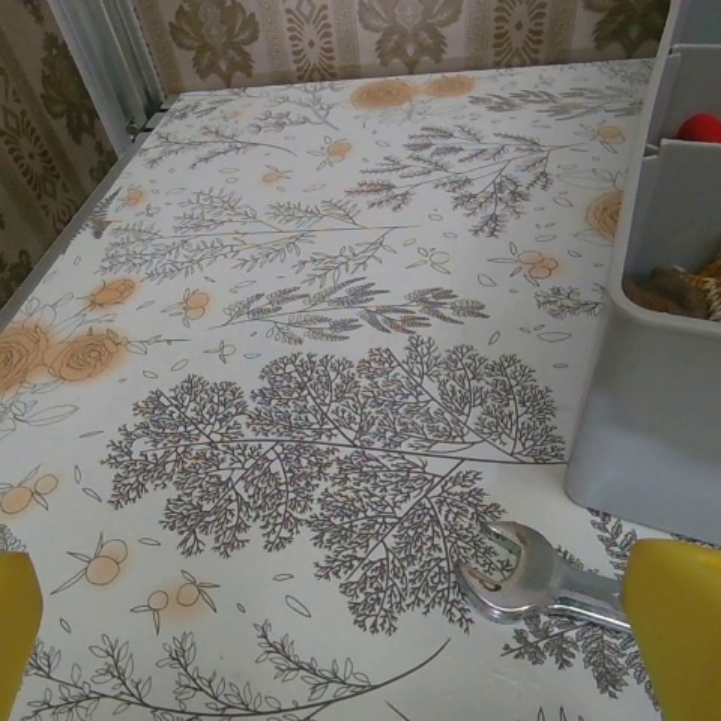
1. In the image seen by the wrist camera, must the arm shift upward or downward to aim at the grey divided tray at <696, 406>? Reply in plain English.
Seen from the hand camera, aiming at the grey divided tray at <696, 406> calls for a shift up.
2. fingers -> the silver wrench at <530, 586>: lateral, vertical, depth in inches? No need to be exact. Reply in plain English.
In the tool frame, the silver wrench at <530, 586> is offset from the fingertips by 2 inches right, 2 inches down and 2 inches forward.
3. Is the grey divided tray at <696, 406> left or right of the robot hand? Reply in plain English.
Relative to my fingers, the grey divided tray at <696, 406> is on my right.
